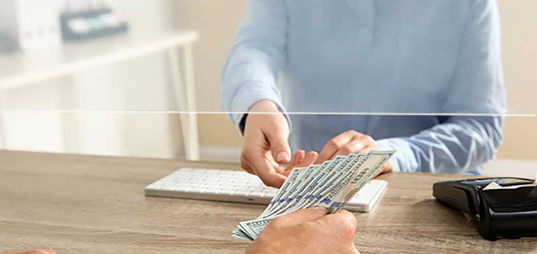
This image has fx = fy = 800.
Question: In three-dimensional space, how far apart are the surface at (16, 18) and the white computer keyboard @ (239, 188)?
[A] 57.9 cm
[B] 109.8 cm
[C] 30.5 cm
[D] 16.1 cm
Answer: [C]

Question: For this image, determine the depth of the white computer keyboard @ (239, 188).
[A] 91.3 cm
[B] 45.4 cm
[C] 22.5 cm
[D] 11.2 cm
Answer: [A]

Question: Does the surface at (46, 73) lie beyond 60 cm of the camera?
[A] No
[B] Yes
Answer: [B]

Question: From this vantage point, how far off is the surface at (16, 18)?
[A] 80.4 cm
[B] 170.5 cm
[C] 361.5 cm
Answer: [A]

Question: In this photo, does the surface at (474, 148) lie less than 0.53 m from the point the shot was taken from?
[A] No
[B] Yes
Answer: [A]

